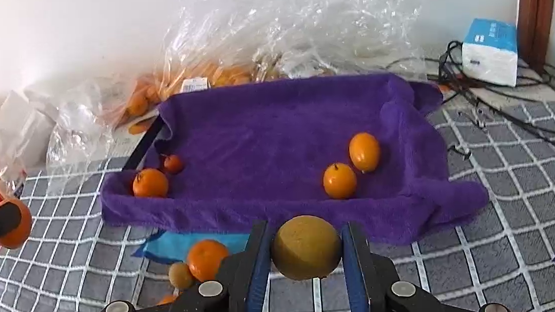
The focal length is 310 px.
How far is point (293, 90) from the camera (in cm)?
41.0
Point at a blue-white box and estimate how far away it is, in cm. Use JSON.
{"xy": [489, 52], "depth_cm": 37.8}
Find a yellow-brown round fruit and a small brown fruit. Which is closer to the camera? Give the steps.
Yellow-brown round fruit: pixel (306, 246), depth ≈ 10.8 cm
Small brown fruit: pixel (181, 275), depth ≈ 23.7 cm
Compare the depths: 10.8 < 23.7
Answer: yellow-brown round fruit
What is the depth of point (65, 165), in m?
0.386
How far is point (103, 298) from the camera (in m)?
0.236
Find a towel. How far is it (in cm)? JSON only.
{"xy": [270, 131], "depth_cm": 38.5}
